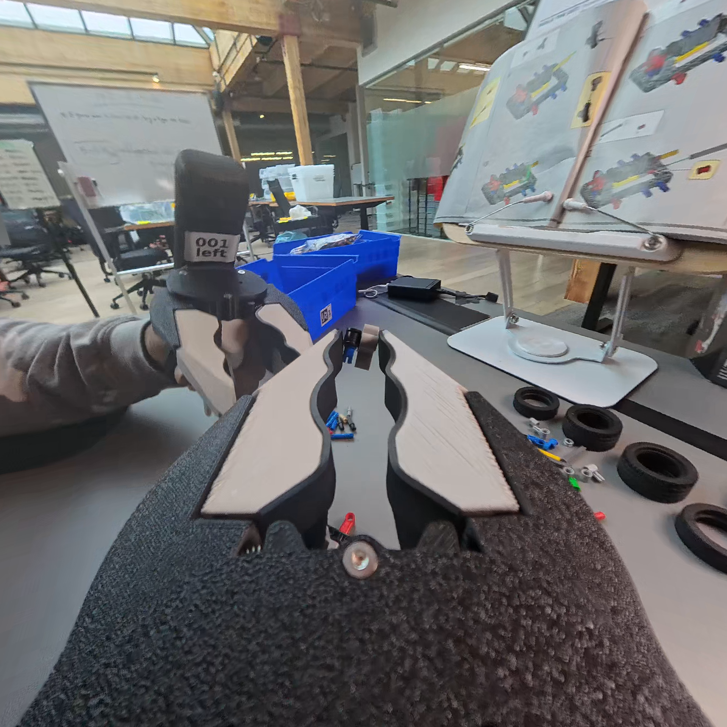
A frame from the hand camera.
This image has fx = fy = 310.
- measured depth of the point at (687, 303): 2.2 metres
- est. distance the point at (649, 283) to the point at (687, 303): 0.5 metres
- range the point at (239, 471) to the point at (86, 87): 2.7 metres
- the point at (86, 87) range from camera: 1.7 metres
